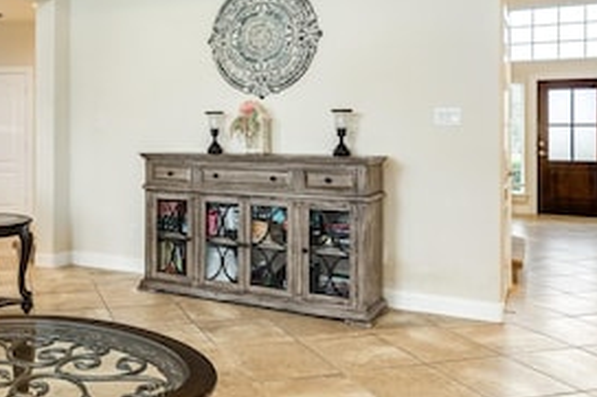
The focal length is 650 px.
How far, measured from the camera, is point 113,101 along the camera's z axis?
5303mm

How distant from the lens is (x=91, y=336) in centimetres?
229

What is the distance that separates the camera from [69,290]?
15.2 ft

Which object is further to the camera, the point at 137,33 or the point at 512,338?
the point at 137,33

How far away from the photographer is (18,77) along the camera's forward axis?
6996 mm

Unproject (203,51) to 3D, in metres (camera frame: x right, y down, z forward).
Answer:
(-0.77, -1.17, 4.98)

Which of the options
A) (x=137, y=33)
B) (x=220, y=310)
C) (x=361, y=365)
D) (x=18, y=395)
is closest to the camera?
(x=18, y=395)

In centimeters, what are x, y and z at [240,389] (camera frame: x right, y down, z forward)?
(-29, 87, 308)

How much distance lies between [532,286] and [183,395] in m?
4.26

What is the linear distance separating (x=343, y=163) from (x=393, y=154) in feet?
1.80

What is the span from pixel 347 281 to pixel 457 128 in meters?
1.23

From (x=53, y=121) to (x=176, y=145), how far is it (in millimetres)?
1136

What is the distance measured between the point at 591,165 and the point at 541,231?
1.97 meters

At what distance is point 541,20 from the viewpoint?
10053 mm

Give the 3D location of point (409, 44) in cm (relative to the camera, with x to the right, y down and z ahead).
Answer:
(72, -105, 446)

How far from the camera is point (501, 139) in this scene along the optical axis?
4410 mm

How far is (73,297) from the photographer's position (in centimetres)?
447

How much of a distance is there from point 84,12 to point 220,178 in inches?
85.8

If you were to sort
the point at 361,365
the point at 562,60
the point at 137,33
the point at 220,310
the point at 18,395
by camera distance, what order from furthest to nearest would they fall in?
the point at 562,60
the point at 137,33
the point at 220,310
the point at 361,365
the point at 18,395

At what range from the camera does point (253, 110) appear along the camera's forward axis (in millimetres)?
4739

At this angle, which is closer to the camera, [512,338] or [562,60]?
[512,338]

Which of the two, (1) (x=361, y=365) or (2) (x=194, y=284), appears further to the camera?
(2) (x=194, y=284)

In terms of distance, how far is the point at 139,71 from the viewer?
5.20 meters
